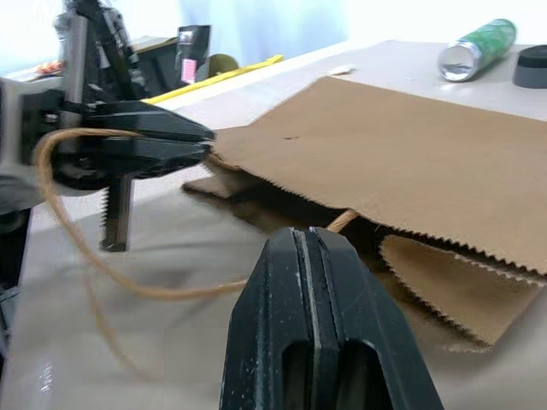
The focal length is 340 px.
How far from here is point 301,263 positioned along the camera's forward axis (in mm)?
70

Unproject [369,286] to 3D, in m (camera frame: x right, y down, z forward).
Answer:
(0.019, 0.016, 0.066)

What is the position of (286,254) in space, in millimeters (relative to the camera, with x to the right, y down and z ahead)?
(3, 11, 72)

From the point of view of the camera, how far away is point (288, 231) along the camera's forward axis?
8.3 centimetres

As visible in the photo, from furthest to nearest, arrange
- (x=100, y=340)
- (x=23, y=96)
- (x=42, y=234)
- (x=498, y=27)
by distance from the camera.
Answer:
(x=498, y=27), (x=42, y=234), (x=100, y=340), (x=23, y=96)

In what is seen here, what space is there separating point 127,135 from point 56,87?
0.042m

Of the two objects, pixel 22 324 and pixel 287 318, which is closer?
pixel 287 318

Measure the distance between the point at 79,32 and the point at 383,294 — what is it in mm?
166

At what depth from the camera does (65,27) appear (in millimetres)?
148

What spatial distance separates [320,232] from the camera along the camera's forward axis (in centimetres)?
8.2

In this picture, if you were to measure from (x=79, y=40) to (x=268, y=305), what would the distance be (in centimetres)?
15.4

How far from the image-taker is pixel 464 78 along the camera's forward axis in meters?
0.446

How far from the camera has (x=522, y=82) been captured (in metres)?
0.391

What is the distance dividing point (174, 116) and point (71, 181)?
6.7 centimetres

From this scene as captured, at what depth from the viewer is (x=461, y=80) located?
45.0 cm

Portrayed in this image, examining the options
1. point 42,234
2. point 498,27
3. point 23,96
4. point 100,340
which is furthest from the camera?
point 498,27

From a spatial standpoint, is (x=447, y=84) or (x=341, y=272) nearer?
(x=341, y=272)

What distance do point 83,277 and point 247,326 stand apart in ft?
0.846

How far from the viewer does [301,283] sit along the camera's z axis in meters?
0.065

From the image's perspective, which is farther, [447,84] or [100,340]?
[447,84]

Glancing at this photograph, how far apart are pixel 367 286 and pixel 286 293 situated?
0.016 metres

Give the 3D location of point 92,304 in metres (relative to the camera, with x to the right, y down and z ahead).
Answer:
(-0.128, 0.071, 0.239)

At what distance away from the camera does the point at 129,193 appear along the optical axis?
0.568 feet
